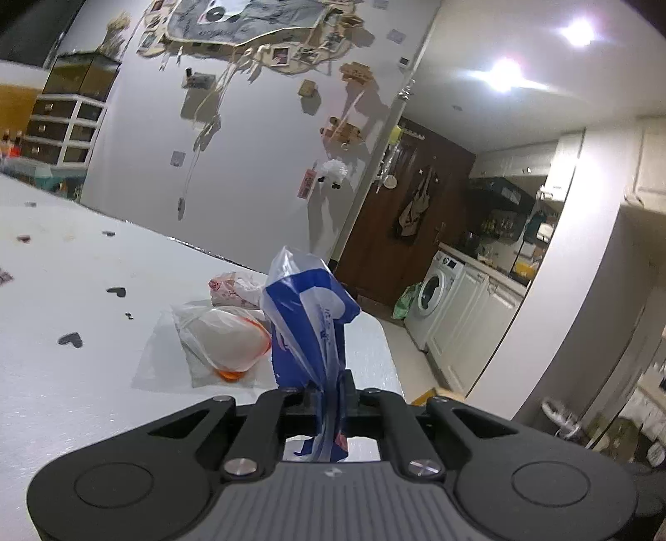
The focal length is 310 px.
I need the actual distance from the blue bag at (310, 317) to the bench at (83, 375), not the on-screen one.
~21.1 centimetres
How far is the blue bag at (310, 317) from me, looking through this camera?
~11.9 centimetres
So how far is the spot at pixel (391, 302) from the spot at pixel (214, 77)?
~280.8 centimetres
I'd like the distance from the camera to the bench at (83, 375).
~18.0 centimetres
